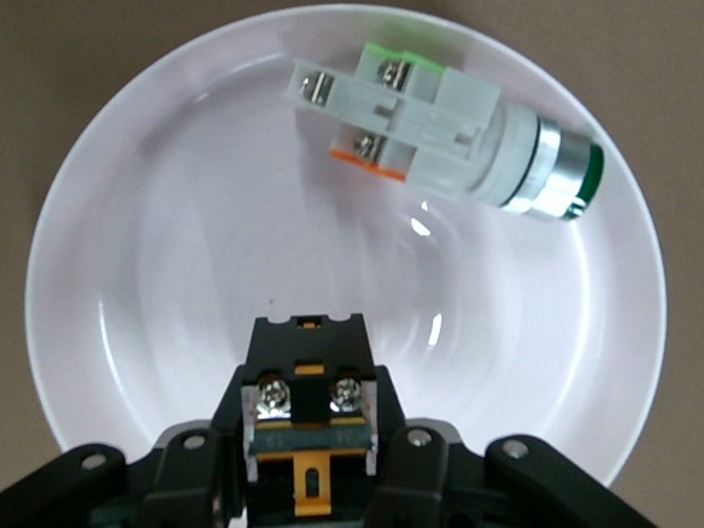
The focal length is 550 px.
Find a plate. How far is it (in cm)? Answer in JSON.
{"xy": [199, 213], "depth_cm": 16.9}
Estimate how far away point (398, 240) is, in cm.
17.0
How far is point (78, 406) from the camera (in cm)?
17.1
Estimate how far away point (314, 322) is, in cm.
14.4
